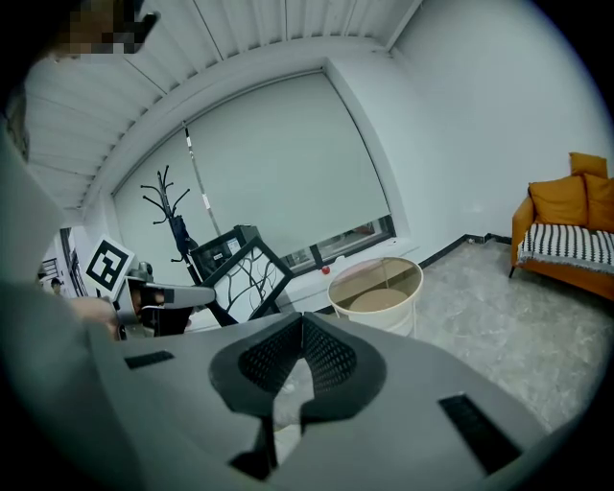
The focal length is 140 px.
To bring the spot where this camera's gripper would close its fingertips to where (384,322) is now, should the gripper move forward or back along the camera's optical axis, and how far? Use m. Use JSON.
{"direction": "forward", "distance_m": 0.560}

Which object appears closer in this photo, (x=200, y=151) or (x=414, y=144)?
(x=414, y=144)

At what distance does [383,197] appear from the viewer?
4.381ft

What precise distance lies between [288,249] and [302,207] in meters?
0.419

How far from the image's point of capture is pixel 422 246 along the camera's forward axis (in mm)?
1240

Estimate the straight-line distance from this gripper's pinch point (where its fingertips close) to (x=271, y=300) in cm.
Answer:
17.2

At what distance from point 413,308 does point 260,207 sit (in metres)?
1.372

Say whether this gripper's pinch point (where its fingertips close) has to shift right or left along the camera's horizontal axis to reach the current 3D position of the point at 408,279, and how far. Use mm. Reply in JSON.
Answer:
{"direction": "right", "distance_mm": 693}

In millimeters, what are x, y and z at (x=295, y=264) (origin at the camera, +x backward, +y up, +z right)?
(-1600, -236, -142)

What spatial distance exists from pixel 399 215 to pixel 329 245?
0.802m

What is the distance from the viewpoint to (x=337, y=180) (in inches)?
50.90

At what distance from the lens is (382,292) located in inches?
41.08

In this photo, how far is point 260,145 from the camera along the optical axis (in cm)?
121.4

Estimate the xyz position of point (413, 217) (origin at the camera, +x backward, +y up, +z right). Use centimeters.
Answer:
(-118.3, 24.4, 99.0)

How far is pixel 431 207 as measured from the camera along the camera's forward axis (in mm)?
1172

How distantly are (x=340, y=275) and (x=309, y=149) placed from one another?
1.180 meters

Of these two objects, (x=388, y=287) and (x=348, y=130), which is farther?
(x=348, y=130)

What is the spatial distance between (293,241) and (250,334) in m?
1.298

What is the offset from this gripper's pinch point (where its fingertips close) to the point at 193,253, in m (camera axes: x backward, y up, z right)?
(-0.652, -0.012, -0.697)

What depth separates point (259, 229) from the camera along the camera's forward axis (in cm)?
133.1

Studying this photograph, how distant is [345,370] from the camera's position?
5.3cm

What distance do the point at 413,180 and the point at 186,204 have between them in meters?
2.302

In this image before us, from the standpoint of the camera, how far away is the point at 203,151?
118.4 cm

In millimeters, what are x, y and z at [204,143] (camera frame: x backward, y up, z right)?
(-1171, 1061, -1093)
